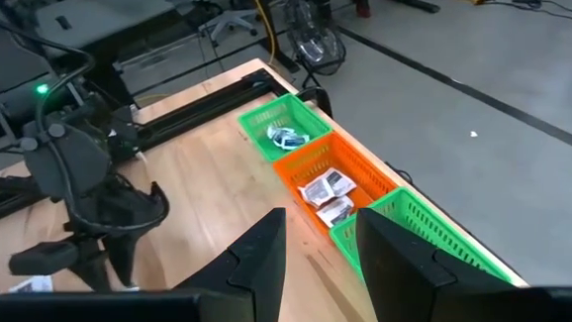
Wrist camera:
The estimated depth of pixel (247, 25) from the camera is 3.27 m.
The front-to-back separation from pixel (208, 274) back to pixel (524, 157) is 1.40 m.
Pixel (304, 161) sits 0.50 m from the camera.
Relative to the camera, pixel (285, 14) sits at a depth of 2.23 m.
